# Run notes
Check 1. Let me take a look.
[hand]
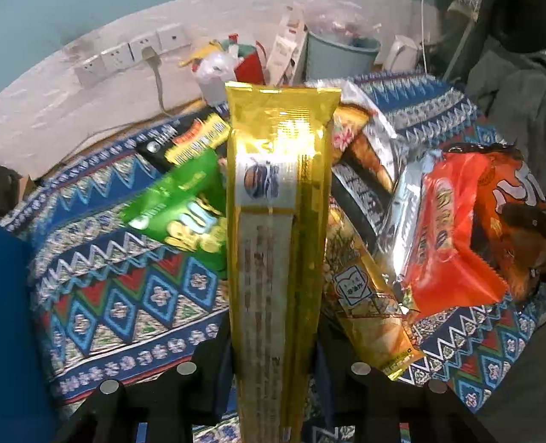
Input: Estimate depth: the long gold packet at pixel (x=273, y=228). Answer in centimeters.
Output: Approx. 8.2 centimetres.
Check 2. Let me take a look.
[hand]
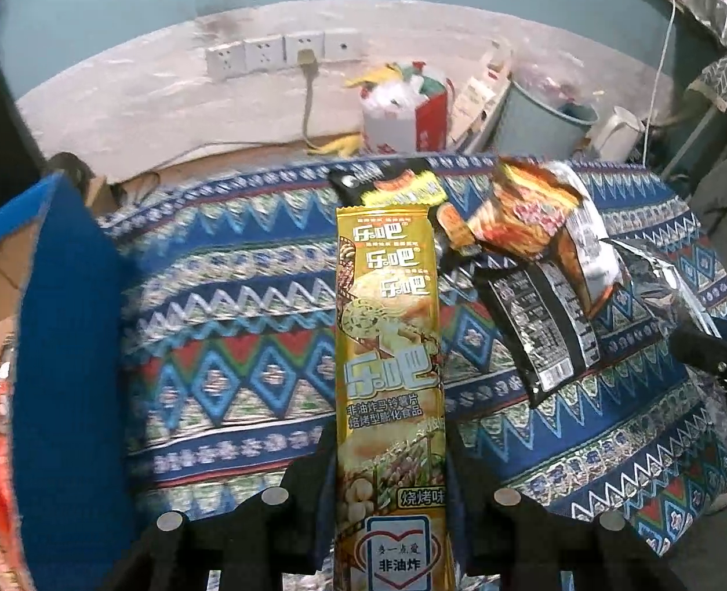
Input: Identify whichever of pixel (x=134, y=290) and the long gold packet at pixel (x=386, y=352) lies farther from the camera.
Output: Pixel (x=134, y=290).
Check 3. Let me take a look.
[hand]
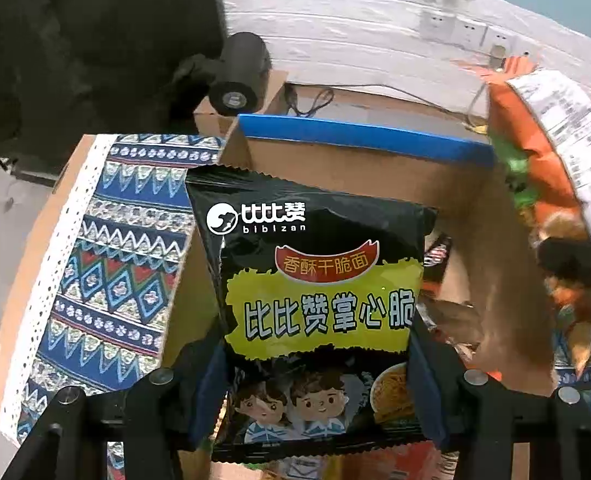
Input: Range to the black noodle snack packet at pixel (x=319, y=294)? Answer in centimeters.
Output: Approx. 9.9 centimetres.
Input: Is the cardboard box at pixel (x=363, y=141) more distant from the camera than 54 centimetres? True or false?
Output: False.
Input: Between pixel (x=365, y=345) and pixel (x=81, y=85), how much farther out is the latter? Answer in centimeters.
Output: Approx. 30.0 centimetres.
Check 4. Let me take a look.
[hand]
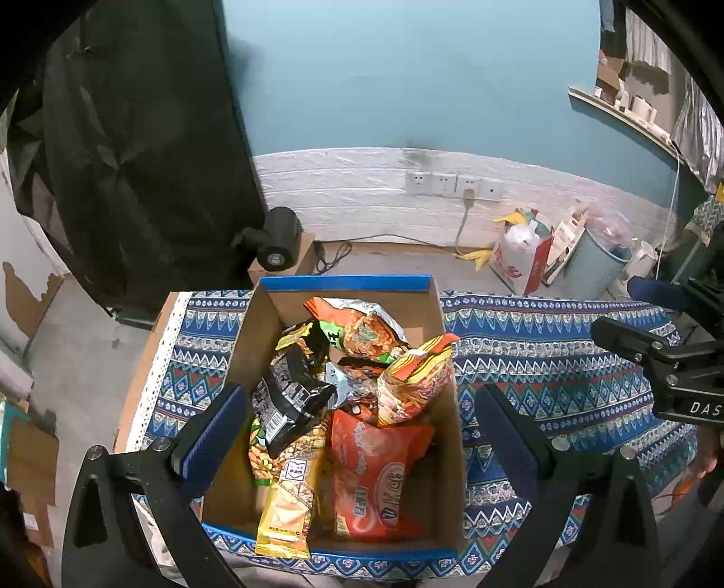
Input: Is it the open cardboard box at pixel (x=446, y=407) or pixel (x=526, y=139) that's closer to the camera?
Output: The open cardboard box at pixel (x=446, y=407).
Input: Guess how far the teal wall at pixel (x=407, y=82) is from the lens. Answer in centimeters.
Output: Approx. 57.2 centimetres.
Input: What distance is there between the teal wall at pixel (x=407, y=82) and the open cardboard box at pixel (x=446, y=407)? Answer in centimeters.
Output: Approx. 78.3 centimetres.
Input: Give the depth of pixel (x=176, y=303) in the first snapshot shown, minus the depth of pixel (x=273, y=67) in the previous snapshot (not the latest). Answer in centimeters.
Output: -67.7 centimetres.
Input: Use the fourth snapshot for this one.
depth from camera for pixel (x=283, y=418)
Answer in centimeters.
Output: Approx. 22.6 centimetres.
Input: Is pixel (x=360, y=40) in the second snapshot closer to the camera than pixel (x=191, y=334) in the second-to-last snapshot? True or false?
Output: False.
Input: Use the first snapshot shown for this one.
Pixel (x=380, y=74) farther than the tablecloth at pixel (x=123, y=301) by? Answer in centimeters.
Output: Approx. 15.1 centimetres.
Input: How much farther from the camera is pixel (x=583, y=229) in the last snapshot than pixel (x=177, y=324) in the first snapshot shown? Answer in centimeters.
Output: 55.0 centimetres.
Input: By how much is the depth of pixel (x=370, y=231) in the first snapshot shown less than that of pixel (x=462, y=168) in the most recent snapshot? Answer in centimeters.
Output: 56.9 centimetres.
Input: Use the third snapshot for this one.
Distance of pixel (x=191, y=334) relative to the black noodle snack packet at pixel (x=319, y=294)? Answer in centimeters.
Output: Approx. 13.4 centimetres.
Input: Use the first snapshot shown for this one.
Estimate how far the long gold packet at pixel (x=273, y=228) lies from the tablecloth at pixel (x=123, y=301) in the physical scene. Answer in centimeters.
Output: Approx. 16.1 centimetres.
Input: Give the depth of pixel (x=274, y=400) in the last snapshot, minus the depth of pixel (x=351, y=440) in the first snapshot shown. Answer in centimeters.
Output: 10.9 centimetres.
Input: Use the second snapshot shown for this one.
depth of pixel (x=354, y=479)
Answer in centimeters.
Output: Approx. 8.8 centimetres.
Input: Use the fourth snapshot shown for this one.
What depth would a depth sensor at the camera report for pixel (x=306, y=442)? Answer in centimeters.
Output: Approx. 23.7 centimetres.
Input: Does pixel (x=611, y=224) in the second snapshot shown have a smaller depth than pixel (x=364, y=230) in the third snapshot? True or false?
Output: False.
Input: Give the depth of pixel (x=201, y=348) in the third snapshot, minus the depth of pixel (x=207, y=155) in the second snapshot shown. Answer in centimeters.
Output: -72.6 centimetres.
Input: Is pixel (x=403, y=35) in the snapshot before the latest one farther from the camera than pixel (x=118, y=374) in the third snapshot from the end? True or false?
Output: True.
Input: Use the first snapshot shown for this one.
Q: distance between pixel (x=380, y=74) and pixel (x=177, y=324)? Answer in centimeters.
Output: Approx. 41.0 centimetres.
